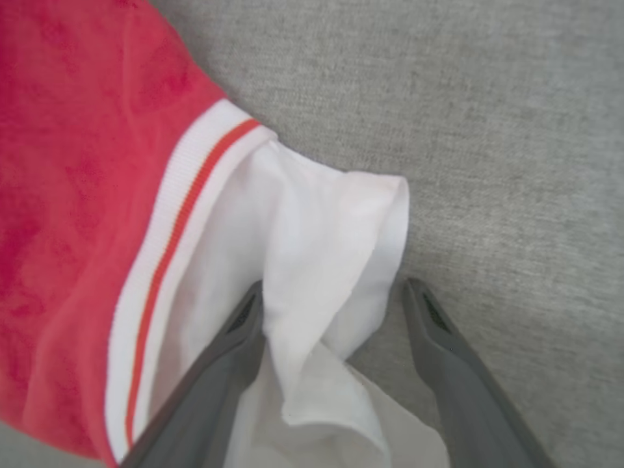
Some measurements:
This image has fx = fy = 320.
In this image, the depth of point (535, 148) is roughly 8.9 centimeters.
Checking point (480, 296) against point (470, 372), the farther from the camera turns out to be point (480, 296).
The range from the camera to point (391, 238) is 9.1 centimeters.
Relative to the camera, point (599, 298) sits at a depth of 8.3 centimeters.
